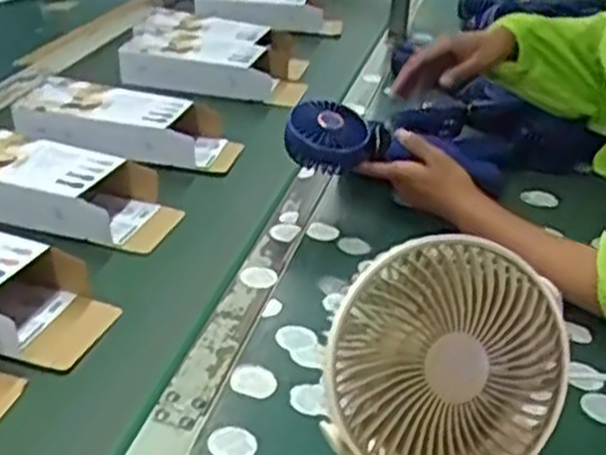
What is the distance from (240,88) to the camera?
3.375 ft

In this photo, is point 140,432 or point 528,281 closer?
point 528,281

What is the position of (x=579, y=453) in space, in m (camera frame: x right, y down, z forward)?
(0.203, 0.165, 0.607)

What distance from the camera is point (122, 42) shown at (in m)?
1.04

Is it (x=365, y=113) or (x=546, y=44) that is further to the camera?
(x=365, y=113)

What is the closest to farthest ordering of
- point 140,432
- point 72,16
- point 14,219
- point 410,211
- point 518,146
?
point 140,432 < point 14,219 < point 410,211 < point 518,146 < point 72,16

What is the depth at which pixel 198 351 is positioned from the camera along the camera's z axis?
0.65 metres

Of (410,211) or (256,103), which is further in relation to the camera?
(256,103)

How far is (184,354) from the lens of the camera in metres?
0.65

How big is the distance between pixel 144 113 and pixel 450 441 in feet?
1.79

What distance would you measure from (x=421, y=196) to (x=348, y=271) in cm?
12.2

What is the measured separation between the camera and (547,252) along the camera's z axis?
761mm

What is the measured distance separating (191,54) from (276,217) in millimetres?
309

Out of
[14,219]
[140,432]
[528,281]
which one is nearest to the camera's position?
[528,281]

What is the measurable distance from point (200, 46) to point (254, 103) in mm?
102

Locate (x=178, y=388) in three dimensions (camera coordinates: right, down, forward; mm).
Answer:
(-92, 119, 612)

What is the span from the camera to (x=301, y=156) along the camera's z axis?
796mm

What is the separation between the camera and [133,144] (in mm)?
878

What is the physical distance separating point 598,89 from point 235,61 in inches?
16.78

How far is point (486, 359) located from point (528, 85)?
51.9 centimetres

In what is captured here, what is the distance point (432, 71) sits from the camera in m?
0.89

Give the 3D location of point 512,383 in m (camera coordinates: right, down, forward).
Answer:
(0.124, 0.092, 0.489)

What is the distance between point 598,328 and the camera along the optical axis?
71.5cm
